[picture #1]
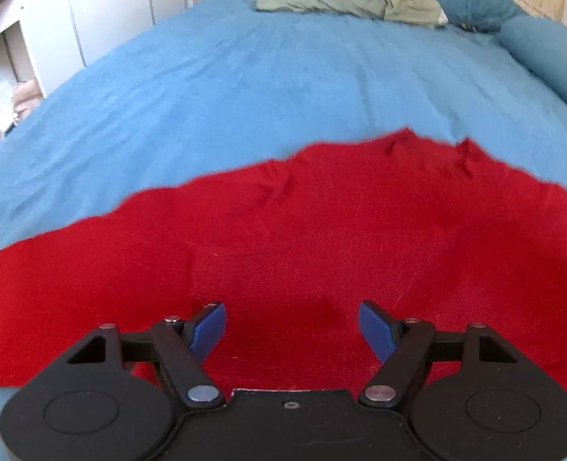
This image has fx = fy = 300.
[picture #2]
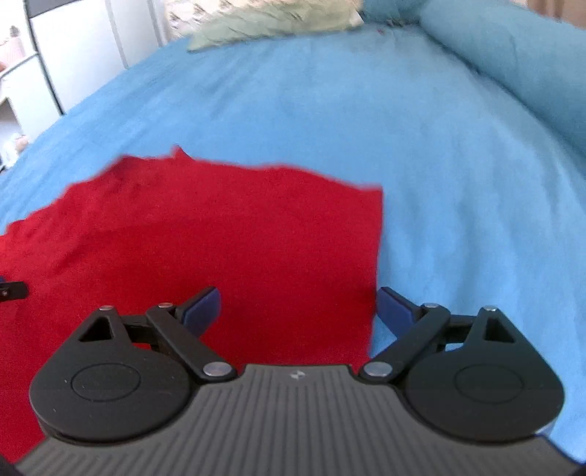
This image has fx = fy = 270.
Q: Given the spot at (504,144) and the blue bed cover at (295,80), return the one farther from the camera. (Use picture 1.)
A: the blue bed cover at (295,80)
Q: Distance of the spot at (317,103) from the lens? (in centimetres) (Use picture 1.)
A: roughly 32.8 cm
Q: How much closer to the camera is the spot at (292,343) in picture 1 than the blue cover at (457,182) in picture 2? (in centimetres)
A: 3.1 cm
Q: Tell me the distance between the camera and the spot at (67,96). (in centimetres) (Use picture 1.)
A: roughly 37.5 cm
